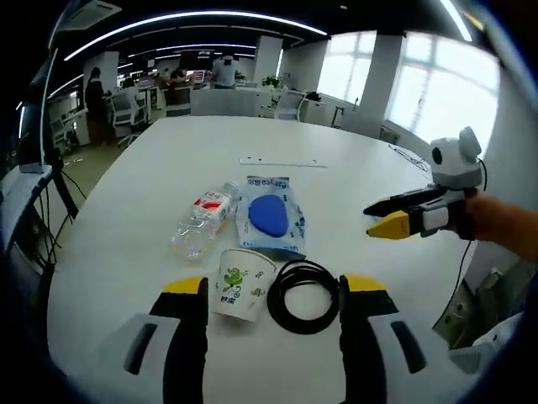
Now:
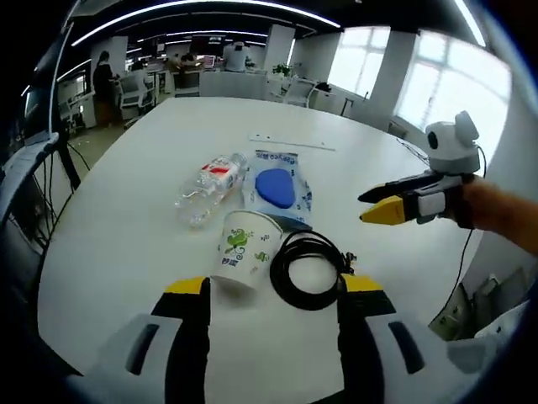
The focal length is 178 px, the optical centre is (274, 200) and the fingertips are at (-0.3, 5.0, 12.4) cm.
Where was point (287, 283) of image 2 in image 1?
[284, 311]
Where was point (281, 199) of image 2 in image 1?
[274, 228]
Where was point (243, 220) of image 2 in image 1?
[238, 259]
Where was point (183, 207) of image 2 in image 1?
[179, 243]
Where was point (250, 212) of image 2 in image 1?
[244, 251]
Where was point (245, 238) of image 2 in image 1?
[241, 277]
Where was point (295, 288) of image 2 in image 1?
[292, 316]
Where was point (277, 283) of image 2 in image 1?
[275, 311]
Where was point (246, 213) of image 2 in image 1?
[241, 251]
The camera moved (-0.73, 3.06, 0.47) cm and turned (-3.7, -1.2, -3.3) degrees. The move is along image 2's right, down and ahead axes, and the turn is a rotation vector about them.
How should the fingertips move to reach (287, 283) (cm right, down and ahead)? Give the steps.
Same point in image 1: (284, 311)
Lens distortion: too large to triangulate
Estimated depth ≈ 20.3 cm
Right of the camera ≈ 1.6 cm
Down from the camera ≈ 10.4 cm
From the fingertips = (right, down, depth) − fingertips = (1.6, 10.4, 20.3) − (-0.3, 5.0, 12.4) = (1.9, 5.4, 7.9) cm
Between the fingers? no
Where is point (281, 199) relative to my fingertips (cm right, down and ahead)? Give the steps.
Same point in image 1: (274, 228)
Lens distortion: small
Without the rotation = (274, 228) rotated by (3.7, 1.2, 3.3) degrees = (276, 216)
Shift in y = 216 − 199 = 17 px
Pixels from centre = 216 − 200 = 16 px
Depth = (focal length × move down − pixels from centre × move ahead) / shift = (178 × 3.06 − 16 × 0.47) / 17 = (544.68 − 7.52) / 17 = 537.16 / 17 = 31.6 cm
Right of the camera = (x − centre x) × depth / focal length = (281 − 274) × 31.6 / 178 = 1.2 cm
Down from the camera = (y − centre y) × depth / focal length = (199 − 200) × 31.6 / 178 = -0.2 cm
From the fingertips = (right, down, depth) − fingertips = (1.2, -0.2, 31.6) − (-0.3, 5.0, 12.4) = (1.5, -5.2, 19.2) cm
Between the fingers? no
